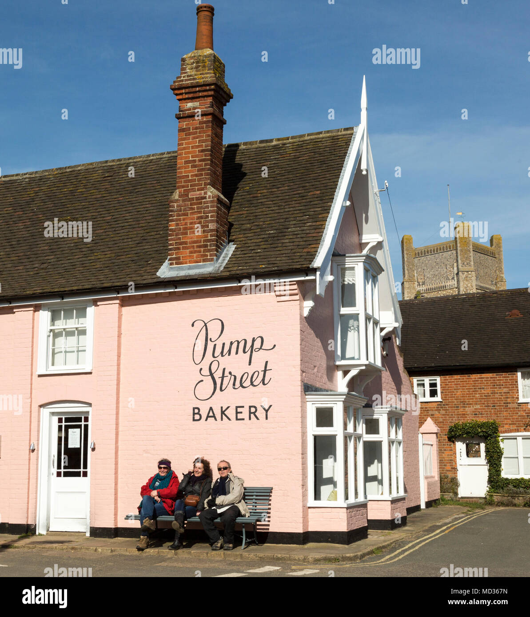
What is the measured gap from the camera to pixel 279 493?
12.5 m

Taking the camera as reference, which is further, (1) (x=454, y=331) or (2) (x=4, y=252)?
(1) (x=454, y=331)

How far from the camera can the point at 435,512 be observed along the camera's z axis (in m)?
21.2

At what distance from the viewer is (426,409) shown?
28.2 m

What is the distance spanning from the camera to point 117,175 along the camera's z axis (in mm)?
18172

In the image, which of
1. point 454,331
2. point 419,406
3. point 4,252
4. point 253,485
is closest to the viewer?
point 253,485

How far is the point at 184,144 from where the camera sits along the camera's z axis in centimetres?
1460

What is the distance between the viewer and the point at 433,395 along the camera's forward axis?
94.1 feet

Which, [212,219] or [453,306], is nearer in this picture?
[212,219]

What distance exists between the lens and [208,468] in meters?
12.9

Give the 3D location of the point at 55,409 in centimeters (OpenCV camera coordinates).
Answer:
(-437, 210, 1438)

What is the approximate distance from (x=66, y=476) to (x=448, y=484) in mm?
16906

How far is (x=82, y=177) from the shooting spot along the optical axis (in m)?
18.5

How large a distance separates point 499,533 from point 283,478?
20.5ft

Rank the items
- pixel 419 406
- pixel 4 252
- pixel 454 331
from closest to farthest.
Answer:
1. pixel 4 252
2. pixel 419 406
3. pixel 454 331

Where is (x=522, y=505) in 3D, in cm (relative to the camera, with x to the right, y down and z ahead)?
(915, 701, 2453)

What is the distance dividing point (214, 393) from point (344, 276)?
4080 mm

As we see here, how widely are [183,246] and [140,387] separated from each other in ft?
9.79

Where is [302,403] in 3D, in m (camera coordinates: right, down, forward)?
(0.70, 1.76, 12.77)

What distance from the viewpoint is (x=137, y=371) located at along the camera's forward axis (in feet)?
45.9

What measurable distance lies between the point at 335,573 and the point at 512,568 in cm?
280

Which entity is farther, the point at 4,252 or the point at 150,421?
the point at 4,252
